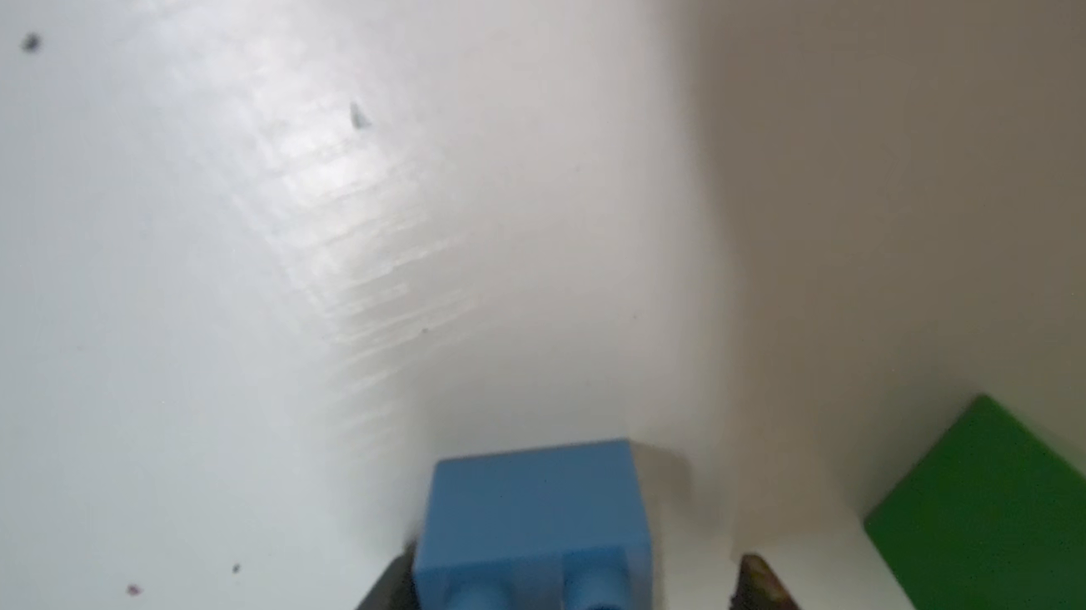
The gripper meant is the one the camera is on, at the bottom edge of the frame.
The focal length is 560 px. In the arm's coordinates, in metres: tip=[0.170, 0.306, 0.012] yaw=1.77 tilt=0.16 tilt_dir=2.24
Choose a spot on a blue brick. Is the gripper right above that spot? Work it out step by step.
Blue brick: at (537, 504)
Spot straight below the gripper: (577, 597)
Offset right in the image ≈ -0.007 m
Offset up in the image ≈ 0.025 m
Image right, in the arm's axes = (cos(yaw), sin(yaw)) = (cos(1.77), sin(1.77)) = (-0.198, 0.980)
Image up, in the arm's axes = (-sin(yaw), cos(yaw)) = (-0.980, -0.198)
Move = offset right * image right + offset up * image up = -0.007 * (-0.198, 0.980) + 0.025 * (-0.980, -0.198) = (-0.023, -0.012) m
Target = tip + move = (0.170, 0.306) + (-0.023, -0.012) = (0.147, 0.294) m
Distance to move = sqrt((-0.023)^2 + (-0.012)^2) = 0.026 m
Lined up (within 0.02 m)? 0.026 >= 0.02, so no
